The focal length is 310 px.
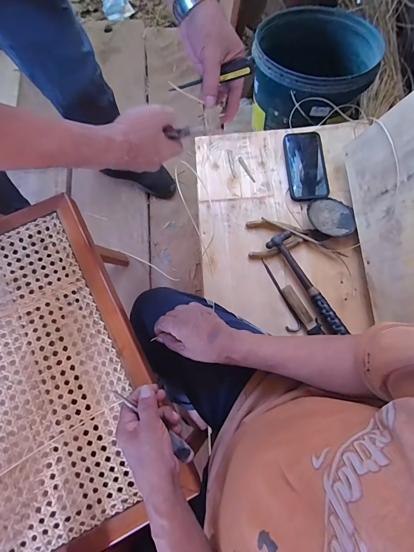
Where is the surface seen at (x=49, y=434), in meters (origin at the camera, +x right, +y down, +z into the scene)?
(-0.219, 0.221, 0.429)

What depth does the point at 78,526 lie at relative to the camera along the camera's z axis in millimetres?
403

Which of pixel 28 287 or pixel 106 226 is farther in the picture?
pixel 106 226

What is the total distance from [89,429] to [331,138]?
750 millimetres

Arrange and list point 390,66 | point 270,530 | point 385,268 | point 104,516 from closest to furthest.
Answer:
point 270,530 → point 104,516 → point 385,268 → point 390,66

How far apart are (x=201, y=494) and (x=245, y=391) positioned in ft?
0.473

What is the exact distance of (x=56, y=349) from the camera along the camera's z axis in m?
0.462

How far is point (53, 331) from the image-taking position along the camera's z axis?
46.8cm

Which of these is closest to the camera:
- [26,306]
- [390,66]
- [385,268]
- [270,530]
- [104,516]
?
[270,530]

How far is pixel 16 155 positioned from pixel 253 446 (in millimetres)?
399

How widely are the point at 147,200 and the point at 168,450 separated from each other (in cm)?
82.5

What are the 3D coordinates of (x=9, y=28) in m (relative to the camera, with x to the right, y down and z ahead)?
(-0.376, -0.472, 0.588)

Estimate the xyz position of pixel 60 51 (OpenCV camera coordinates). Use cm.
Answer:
(-30.8, -47.1, 64.9)

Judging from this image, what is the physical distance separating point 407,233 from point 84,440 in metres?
0.592

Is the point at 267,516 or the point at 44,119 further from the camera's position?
the point at 44,119

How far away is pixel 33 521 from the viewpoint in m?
0.403

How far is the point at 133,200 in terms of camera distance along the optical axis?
40.72 inches

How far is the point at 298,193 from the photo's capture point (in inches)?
25.85

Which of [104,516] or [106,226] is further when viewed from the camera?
[106,226]

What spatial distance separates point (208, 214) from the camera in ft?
2.199

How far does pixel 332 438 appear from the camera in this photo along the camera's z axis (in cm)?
31.2

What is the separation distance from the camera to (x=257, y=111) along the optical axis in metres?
0.872

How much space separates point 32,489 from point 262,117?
3.077 ft
